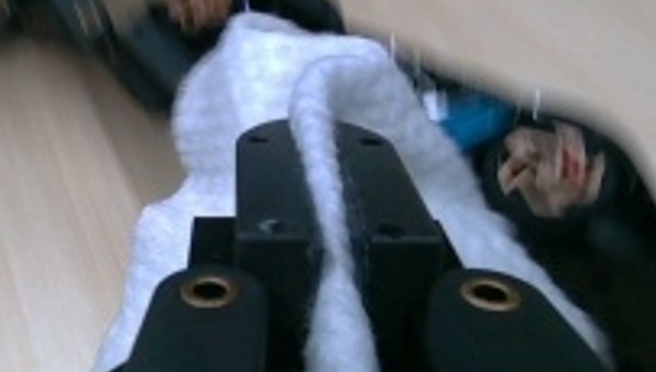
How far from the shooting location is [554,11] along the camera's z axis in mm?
244

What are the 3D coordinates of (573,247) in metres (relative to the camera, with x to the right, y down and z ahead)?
(0.032, 0.008, 0.099)

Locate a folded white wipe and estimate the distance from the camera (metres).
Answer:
(266,79), 0.106 metres

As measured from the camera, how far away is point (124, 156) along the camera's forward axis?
0.22m

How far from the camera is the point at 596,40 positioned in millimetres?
233

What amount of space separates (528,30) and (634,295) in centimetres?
15.5

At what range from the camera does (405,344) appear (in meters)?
0.08

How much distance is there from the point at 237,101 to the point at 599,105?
0.479ft

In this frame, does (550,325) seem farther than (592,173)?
No

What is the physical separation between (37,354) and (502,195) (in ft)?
0.45

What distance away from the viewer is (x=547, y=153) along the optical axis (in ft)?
0.33

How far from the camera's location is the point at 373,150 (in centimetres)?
9.4

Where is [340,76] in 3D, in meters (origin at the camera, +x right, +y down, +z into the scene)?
(0.002, -0.017, 0.105)

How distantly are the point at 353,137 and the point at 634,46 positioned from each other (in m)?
0.17

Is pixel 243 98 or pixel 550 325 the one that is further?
pixel 243 98

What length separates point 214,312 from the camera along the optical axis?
0.07 m

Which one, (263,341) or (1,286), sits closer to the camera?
(263,341)

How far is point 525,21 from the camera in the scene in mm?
243
